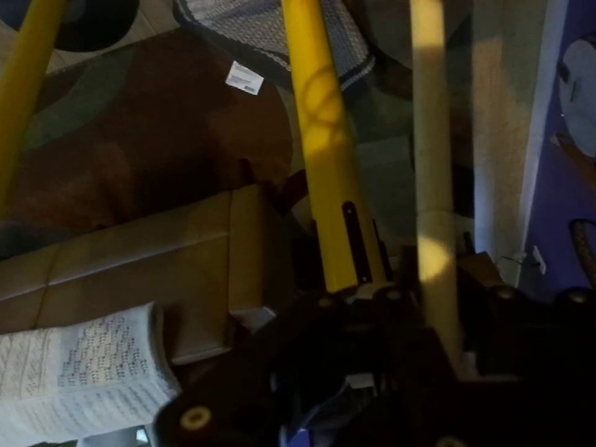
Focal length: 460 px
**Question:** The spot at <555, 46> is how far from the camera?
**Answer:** Roughly 1.30 meters.

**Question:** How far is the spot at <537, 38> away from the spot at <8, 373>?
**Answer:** It comes to 1.83 meters.

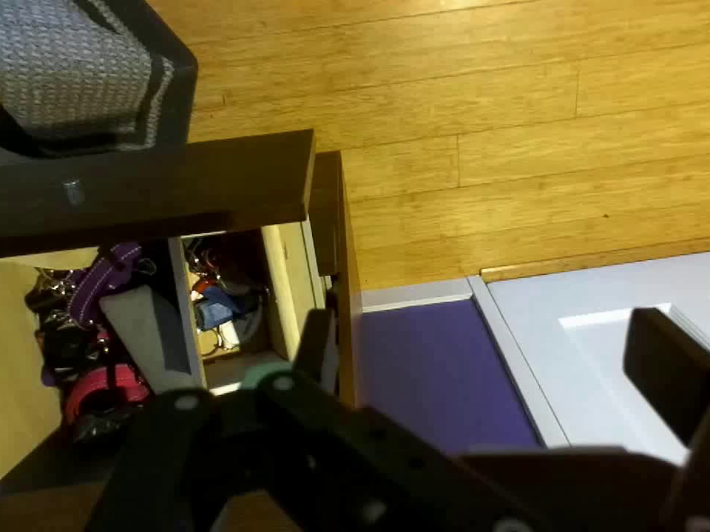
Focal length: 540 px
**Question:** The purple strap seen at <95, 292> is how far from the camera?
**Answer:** Roughly 0.54 meters.

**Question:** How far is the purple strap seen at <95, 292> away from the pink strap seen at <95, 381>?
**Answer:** It comes to 0.10 meters.

